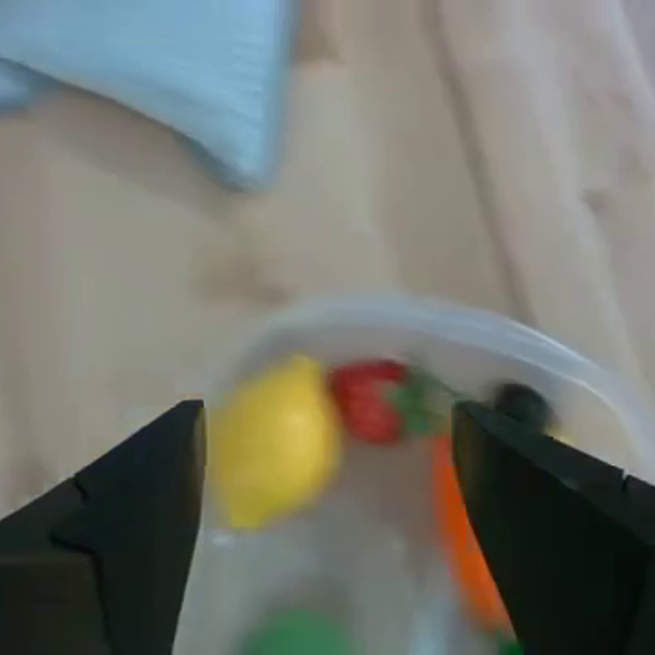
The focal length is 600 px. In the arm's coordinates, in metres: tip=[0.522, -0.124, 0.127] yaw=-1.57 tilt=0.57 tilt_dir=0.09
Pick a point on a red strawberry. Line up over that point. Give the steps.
Red strawberry: pixel (372, 401)
Where the gripper would land: (334, 441)
Error right in the picture ~ 0.013 m
Error up in the picture ~ 0.014 m
Picture right, in the arm's axes = (cos(yaw), sin(yaw)) = (cos(-1.57), sin(-1.57)) = (0.001, -1.000)
Picture up, in the arm's axes = (-sin(yaw), cos(yaw)) = (1.000, 0.001)
Move = error right * picture right + error up * picture up = 0.013 * (0.001, -1.000) + 0.014 * (1.000, 0.001) = (0.014, -0.013) m
New position = tip + move = (0.522, -0.124) + (0.014, -0.013) = (0.536, -0.137) m
Distance to move = sqrt(0.014**2 + (-0.013)**2) = 0.019 m
Lined up to begin with (within 0.02 m)? 0.019 < 0.02, so yes
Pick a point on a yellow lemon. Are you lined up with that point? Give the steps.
Yellow lemon: pixel (277, 439)
Where the gripper would land: (334, 441)
Error right in the picture ~ -0.018 m
Error up in the picture ~ 0.001 m
Picture right, in the arm's axes = (cos(yaw), sin(yaw)) = (cos(-1.57), sin(-1.57)) = (0.001, -1.000)
Picture up, in the arm's axes = (-sin(yaw), cos(yaw)) = (1.000, 0.001)
Move = error right * picture right + error up * picture up = -0.018 * (0.001, -1.000) + 0.001 * (1.000, 0.001) = (0.001, 0.018) m
New position = tip + move = (0.522, -0.124) + (0.001, 0.018) = (0.523, -0.106) m
Distance to move = sqrt(0.001**2 + 0.018**2) = 0.018 m
Lined up (within 0.02 m)? 0.018 < 0.02, so yes
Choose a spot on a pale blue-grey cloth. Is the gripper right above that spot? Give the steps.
Pale blue-grey cloth: pixel (128, 53)
Where the gripper would land: (334, 441)
Error right in the picture ~ -0.081 m
Error up in the picture ~ 0.155 m
Picture right, in the arm's axes = (cos(yaw), sin(yaw)) = (cos(-1.57), sin(-1.57)) = (0.001, -1.000)
Picture up, in the arm's axes = (-sin(yaw), cos(yaw)) = (1.000, 0.001)
Move = error right * picture right + error up * picture up = -0.081 * (0.001, -1.000) + 0.155 * (1.000, 0.001) = (0.155, 0.081) m
New position = tip + move = (0.522, -0.124) + (0.155, 0.081) = (0.677, -0.043) m
Distance to move = sqrt(0.155**2 + 0.081**2) = 0.175 m
Lined up (within 0.02 m)? 0.175 >= 0.02, so no
